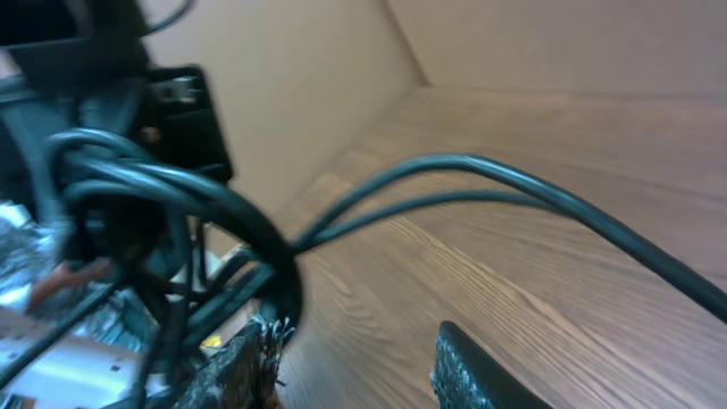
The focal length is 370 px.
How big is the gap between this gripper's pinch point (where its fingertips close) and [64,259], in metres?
0.092

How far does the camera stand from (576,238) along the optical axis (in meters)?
0.462

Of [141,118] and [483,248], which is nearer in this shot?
[141,118]

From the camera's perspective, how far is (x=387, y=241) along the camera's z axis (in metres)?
0.666

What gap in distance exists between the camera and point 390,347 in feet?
1.652

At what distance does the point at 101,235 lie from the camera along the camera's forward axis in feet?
0.370

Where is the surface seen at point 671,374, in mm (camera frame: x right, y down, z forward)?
(272, 150, 319)

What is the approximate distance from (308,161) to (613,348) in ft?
2.657

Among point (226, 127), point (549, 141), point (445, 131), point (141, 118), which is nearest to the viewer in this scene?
point (141, 118)

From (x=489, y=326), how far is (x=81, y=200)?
0.438m

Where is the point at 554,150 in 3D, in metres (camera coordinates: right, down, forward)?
(0.313, -0.084, 0.590)

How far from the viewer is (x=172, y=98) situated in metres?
0.179

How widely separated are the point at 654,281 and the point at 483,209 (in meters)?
0.246

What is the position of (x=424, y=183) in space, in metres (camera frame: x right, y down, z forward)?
(0.125, -0.038, 0.727)

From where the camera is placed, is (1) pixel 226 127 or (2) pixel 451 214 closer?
(2) pixel 451 214

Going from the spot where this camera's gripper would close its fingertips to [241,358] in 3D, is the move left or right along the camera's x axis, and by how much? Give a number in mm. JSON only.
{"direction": "left", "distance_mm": 23}

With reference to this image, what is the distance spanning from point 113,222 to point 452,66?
2.999 feet

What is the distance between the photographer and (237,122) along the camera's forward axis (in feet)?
2.985

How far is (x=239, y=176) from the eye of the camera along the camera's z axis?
94.9cm

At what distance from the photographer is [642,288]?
1.247ft

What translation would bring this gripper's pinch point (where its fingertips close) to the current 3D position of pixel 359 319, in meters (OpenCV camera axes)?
(-0.001, 0.146, 0.476)

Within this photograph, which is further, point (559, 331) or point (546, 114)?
point (546, 114)

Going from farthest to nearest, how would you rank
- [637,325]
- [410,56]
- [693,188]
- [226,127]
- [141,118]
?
[410,56], [226,127], [693,188], [637,325], [141,118]

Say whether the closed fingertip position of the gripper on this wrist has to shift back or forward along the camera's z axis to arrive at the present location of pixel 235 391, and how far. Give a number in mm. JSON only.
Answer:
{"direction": "back", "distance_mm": 31}

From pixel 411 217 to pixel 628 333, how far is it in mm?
374

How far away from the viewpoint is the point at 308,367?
55.9 cm

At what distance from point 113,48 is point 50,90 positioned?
3.0cm
